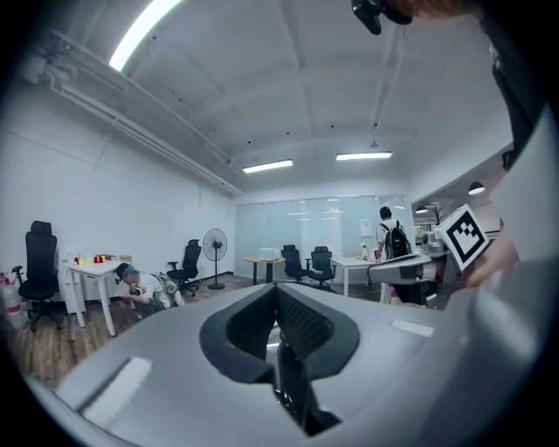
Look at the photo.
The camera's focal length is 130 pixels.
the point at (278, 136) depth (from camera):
318.2 cm
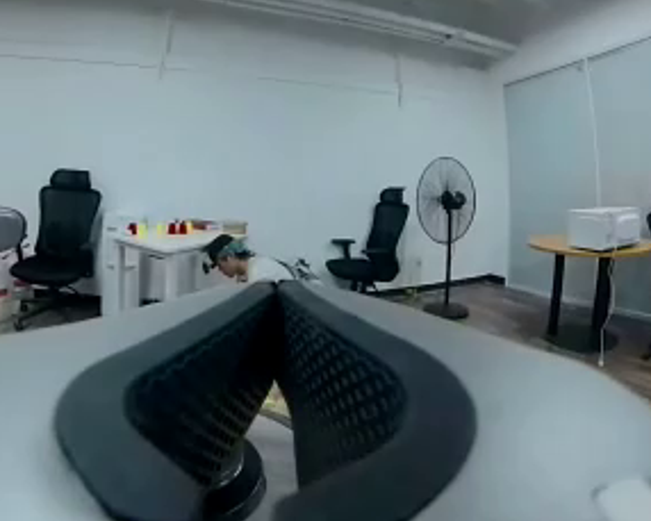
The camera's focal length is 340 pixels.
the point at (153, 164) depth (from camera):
272.1 cm
